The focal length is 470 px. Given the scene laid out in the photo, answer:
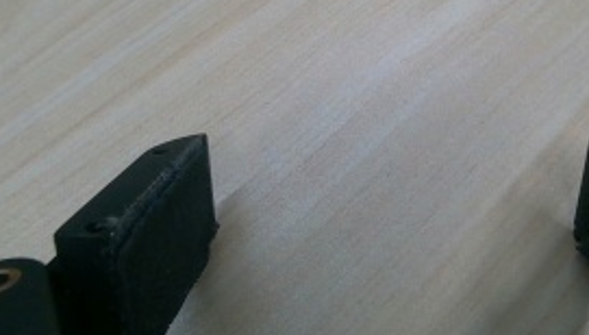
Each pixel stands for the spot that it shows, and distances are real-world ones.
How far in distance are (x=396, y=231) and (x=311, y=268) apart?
0.067ft

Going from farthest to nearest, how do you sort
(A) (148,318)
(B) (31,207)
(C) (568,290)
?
(B) (31,207) > (C) (568,290) > (A) (148,318)

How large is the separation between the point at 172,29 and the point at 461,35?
0.082m

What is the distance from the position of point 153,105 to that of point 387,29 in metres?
0.067

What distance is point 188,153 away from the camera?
8.4 cm

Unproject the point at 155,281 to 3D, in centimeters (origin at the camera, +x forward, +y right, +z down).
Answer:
(7.4, -2.0, 1.7)

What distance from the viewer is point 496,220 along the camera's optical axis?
10.4cm

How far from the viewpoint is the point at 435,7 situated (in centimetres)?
13.0

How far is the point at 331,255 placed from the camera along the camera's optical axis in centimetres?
10.6

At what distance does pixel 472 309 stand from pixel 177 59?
9.7 centimetres

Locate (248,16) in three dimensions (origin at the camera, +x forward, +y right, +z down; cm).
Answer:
(13.5, -1.3, -4.4)

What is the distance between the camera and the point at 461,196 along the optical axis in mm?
107

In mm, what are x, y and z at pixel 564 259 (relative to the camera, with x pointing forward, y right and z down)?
(99, 60, 21)

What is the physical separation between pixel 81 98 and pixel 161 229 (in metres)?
0.070

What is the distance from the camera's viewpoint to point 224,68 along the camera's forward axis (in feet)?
0.422

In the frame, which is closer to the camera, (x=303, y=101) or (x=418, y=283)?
(x=418, y=283)

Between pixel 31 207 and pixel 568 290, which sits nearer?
pixel 568 290

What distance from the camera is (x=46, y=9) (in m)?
0.143

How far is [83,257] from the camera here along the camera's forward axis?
6.5 cm

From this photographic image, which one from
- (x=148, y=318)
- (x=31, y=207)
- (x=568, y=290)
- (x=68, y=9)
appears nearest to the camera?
(x=148, y=318)

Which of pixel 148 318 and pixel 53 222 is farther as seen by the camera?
pixel 53 222

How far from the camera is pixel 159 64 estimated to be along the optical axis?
0.131 meters

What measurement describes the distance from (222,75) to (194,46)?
1.3 cm
